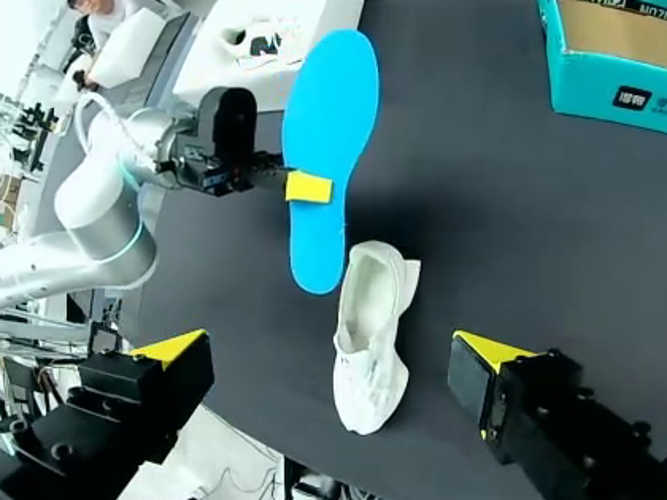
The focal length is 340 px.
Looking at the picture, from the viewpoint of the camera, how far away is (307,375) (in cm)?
55.3

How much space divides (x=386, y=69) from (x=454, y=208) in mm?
304

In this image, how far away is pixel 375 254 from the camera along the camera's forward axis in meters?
0.414

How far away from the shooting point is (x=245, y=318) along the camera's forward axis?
2.066 feet

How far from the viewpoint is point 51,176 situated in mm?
1550

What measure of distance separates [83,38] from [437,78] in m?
3.445

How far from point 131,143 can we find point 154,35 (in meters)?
1.234

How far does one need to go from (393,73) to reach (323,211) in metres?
0.392

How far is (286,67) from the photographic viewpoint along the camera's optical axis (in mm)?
487

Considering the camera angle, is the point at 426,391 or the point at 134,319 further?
the point at 134,319

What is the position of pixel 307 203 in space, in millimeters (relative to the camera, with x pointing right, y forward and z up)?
(-26, 327, 45)

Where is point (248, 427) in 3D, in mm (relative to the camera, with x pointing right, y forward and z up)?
(-170, 595, -365)

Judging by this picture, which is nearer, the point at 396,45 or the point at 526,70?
the point at 526,70

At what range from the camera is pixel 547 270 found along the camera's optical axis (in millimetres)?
405

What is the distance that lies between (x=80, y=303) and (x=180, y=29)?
1.180 m

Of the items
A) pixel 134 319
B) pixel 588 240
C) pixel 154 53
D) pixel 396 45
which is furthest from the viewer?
pixel 154 53

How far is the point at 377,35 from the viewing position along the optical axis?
58.0 centimetres

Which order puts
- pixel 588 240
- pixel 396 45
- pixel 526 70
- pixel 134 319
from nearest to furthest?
pixel 588 240 < pixel 526 70 < pixel 396 45 < pixel 134 319

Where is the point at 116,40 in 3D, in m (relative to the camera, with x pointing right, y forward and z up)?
(-0.997, 1.052, 0.921)

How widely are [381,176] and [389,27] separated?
0.337m

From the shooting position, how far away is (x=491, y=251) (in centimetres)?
44.6

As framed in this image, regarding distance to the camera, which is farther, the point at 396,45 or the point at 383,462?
the point at 396,45

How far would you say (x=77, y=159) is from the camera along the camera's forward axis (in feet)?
4.264
